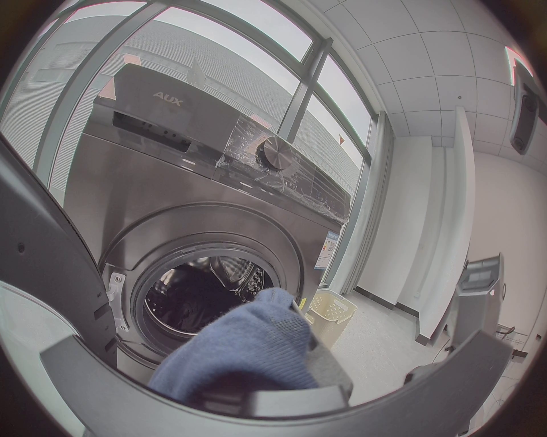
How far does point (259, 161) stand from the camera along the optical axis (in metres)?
0.23

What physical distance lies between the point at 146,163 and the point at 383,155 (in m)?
2.57

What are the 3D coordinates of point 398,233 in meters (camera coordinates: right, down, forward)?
(1.934, 0.237, 1.851)

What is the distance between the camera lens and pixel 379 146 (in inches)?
68.49

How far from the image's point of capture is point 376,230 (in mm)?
2036

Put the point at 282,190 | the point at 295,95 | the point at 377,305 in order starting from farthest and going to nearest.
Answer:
the point at 377,305
the point at 295,95
the point at 282,190

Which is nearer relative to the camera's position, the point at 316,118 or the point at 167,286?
the point at 167,286

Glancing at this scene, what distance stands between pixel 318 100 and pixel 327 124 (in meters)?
0.28

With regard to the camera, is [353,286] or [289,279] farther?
[353,286]

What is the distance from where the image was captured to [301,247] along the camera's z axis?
0.33 metres

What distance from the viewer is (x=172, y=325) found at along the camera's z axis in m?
0.30

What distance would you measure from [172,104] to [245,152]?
0.415ft

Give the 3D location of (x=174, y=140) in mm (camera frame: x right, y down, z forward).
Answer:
(-131, -103, 159)

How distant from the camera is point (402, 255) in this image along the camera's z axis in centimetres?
173.6

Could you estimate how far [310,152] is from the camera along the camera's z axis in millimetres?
1307

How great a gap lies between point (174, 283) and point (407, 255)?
8.762 feet

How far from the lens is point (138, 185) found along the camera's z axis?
15.0 centimetres

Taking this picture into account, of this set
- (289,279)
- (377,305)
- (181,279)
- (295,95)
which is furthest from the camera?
(377,305)

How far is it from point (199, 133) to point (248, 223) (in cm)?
16.1

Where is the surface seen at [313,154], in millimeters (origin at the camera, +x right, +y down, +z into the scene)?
(388, -622, 1338)

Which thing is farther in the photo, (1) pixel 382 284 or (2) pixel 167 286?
(1) pixel 382 284

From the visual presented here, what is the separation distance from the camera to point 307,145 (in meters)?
1.27

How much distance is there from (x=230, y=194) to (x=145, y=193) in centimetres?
12.2
